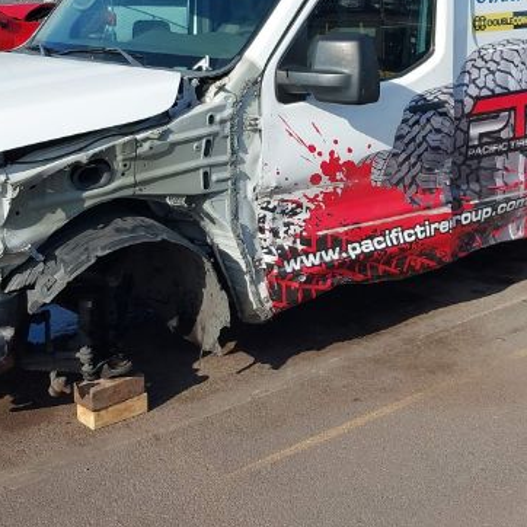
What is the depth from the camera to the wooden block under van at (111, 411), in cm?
430.9
